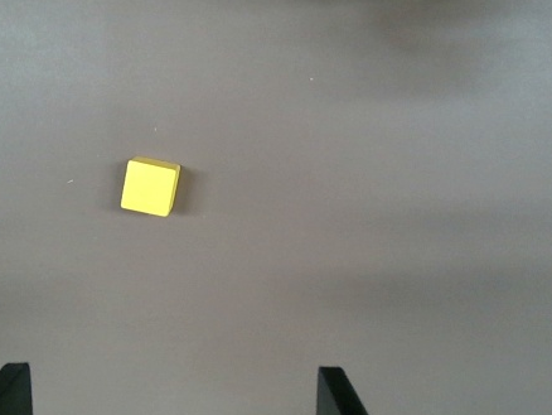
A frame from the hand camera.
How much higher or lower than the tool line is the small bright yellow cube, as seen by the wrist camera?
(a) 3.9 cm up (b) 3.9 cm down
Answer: a
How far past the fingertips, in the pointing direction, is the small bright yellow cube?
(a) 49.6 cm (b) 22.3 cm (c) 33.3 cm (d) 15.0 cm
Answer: c
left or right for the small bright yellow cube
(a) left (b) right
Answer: a
